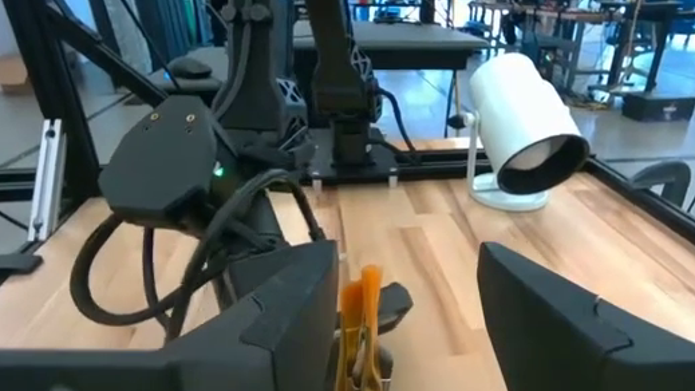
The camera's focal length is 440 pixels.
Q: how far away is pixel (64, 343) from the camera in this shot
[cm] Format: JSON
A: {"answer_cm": 35.8}
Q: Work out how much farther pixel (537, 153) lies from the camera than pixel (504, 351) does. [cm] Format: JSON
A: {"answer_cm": 41.4}
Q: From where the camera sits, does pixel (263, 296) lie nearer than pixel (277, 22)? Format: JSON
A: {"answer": true}
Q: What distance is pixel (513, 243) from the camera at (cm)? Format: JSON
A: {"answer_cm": 47.4}
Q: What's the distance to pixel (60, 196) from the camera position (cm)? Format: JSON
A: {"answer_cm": 54.8}
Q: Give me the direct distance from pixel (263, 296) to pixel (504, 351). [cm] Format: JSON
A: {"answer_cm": 5.0}
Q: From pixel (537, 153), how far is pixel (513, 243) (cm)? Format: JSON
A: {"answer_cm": 11.3}
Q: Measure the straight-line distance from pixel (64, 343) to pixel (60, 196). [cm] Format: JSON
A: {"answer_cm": 25.5}
